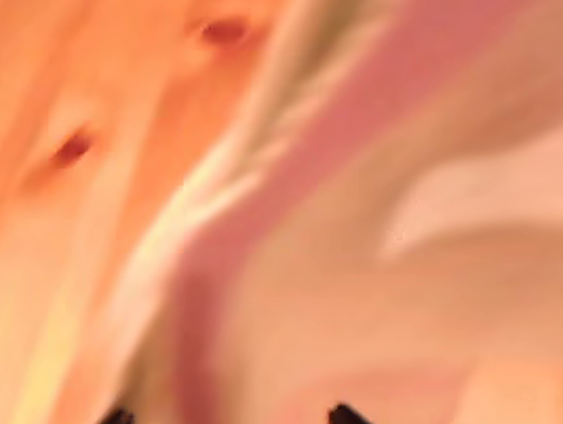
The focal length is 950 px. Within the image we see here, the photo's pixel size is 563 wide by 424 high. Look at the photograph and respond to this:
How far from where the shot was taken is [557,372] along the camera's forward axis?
40.9cm

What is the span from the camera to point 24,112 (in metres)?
0.455

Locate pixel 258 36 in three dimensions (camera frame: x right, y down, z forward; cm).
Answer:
(-1.3, -9.3, 51.1)

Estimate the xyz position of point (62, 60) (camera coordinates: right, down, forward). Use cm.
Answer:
(-11.2, -7.8, 48.1)

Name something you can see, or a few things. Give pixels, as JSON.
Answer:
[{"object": "tea towel", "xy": [500, 93]}]

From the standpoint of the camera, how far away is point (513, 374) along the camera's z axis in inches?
15.91

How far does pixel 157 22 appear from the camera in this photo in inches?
20.01

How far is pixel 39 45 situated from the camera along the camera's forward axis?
486 mm

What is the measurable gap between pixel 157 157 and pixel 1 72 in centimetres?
9.4

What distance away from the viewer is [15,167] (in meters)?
0.434

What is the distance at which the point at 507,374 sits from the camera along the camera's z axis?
15.90 inches

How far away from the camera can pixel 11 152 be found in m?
0.439
